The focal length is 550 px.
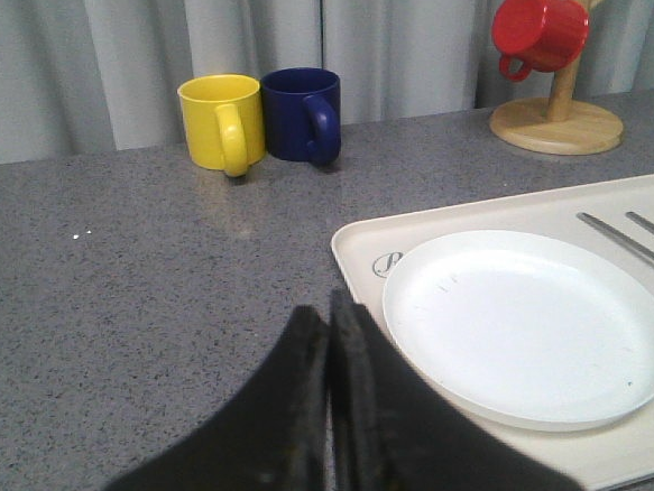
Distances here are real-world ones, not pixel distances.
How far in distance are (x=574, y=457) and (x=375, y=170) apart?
0.354 meters

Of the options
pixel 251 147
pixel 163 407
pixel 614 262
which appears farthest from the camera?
pixel 251 147

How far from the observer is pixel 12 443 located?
329 millimetres

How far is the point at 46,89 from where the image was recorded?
0.618m

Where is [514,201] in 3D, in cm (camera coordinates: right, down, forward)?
(17.3, -4.1, 50.9)

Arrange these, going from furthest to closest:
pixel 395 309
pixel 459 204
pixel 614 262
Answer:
pixel 459 204
pixel 614 262
pixel 395 309

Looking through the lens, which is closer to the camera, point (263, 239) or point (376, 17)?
point (263, 239)

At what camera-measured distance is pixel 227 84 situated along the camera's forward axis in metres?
0.623

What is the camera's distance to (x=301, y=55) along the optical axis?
2.076 feet

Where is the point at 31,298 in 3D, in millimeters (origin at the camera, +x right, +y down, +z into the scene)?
(-230, 41, 435)

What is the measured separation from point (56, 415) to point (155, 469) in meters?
0.325

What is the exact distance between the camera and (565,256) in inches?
16.81

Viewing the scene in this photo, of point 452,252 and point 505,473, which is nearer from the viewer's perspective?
point 505,473

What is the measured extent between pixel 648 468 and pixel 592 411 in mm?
38

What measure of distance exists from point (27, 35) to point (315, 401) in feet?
2.087

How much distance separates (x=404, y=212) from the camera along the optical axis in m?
0.519

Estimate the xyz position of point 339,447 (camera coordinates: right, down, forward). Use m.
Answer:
(0.002, 0.037, 0.102)

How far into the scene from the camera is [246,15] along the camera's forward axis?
623 millimetres

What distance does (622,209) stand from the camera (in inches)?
19.90

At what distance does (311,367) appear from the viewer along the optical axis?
0.303ft

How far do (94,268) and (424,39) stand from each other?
45.1 cm

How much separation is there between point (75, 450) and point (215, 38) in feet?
1.475

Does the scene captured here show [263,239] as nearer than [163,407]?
No
